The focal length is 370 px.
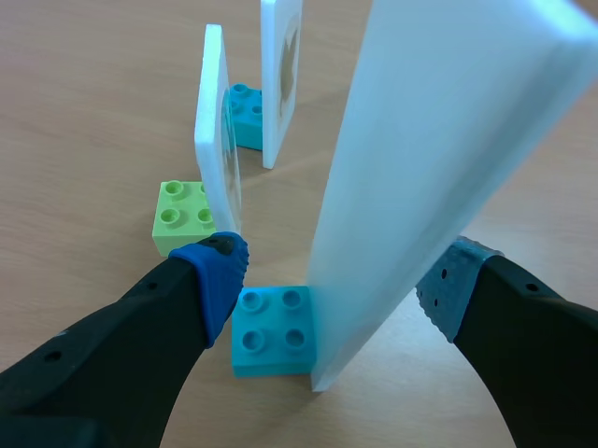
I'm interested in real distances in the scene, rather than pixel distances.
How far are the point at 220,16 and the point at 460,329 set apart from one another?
0.946 ft

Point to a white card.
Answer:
(420, 168)

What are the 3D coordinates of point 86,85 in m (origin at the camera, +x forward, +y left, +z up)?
(0.227, 0.135, 0.091)

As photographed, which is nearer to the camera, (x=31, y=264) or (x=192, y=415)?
(x=192, y=415)

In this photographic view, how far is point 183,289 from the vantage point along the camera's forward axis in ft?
0.31

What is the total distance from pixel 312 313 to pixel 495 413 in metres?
0.09

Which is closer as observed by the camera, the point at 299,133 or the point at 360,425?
the point at 360,425

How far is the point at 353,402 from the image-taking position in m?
0.15

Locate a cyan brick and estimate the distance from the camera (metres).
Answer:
(276,327), 0.143 metres

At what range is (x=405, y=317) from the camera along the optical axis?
0.17 m

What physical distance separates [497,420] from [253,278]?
0.12 metres

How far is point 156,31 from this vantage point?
266 millimetres

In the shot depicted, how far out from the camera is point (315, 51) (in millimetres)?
276

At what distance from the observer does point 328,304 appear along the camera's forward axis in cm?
12.2

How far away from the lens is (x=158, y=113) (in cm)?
22.1

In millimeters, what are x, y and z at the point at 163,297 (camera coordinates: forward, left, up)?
(87, 33, -16)

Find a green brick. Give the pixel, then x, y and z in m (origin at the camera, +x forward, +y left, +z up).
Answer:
(182, 217), at (0.163, 0.053, 0.006)

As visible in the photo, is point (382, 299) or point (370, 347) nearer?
point (382, 299)

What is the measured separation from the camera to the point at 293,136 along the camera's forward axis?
22.3 cm

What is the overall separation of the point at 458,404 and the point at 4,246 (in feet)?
0.69
